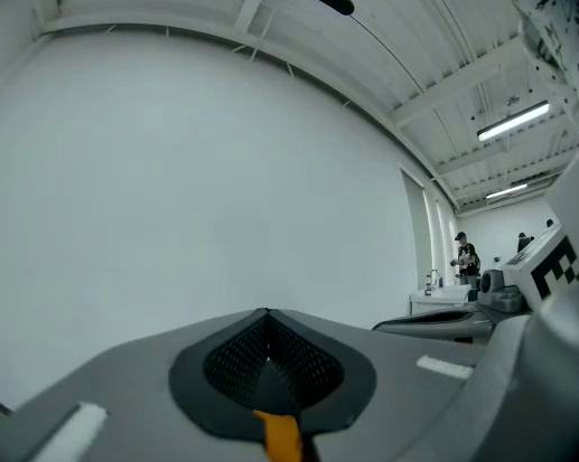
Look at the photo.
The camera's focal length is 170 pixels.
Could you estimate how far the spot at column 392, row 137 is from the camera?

The spot at column 392, row 137 sits about 199.7 cm away.

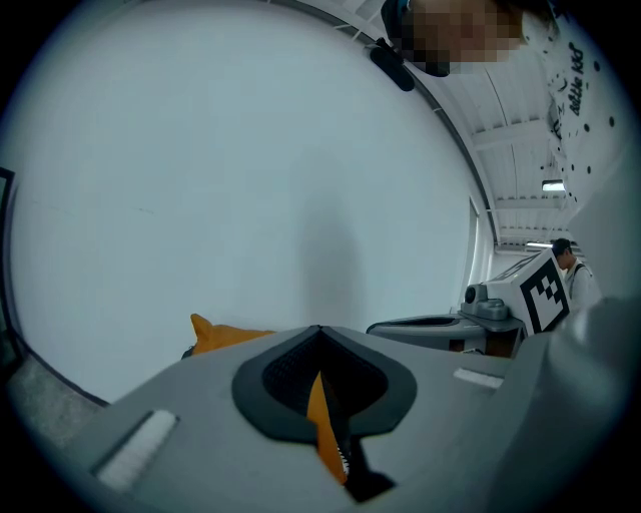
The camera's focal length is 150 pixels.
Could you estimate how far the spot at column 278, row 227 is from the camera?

The spot at column 278, row 227 sits about 45.9 cm away.

